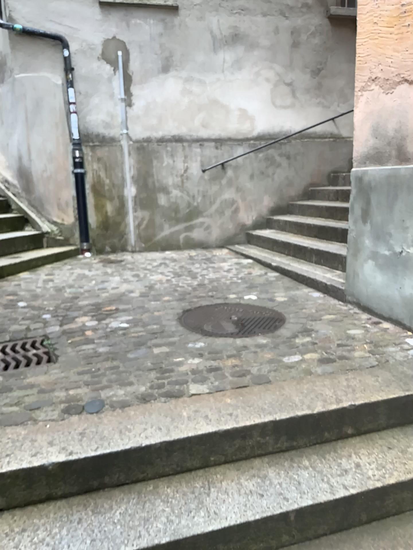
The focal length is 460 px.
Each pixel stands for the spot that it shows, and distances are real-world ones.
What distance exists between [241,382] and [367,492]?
72 centimetres

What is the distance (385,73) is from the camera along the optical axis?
9.18 ft

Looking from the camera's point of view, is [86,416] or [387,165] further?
[387,165]

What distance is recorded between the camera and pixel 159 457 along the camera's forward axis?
173cm

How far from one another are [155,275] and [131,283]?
1.14ft

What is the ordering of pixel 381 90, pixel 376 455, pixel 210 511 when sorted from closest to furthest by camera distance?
pixel 210 511, pixel 376 455, pixel 381 90

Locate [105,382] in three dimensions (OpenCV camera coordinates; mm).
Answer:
(-477, 541, 2207)

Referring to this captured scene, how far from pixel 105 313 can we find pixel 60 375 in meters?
1.04

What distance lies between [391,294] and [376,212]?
1.73ft

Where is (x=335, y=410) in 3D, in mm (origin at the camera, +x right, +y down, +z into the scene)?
(545, 593, 1942)

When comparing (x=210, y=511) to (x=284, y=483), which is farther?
(x=284, y=483)

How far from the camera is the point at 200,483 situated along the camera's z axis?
1.71 metres

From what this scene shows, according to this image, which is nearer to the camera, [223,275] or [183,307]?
[183,307]

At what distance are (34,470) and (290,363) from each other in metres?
1.32

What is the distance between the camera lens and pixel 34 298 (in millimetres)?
3705

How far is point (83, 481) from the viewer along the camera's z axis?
1.65m

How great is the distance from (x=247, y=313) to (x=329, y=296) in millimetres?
741

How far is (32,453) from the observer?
5.44ft

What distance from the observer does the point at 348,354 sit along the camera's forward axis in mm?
2484

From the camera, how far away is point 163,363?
243cm

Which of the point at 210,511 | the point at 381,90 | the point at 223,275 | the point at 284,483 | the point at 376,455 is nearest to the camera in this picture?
the point at 210,511

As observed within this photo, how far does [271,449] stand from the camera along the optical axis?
6.11 ft

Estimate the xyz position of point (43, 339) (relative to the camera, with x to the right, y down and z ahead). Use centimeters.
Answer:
(-100, 44, 286)
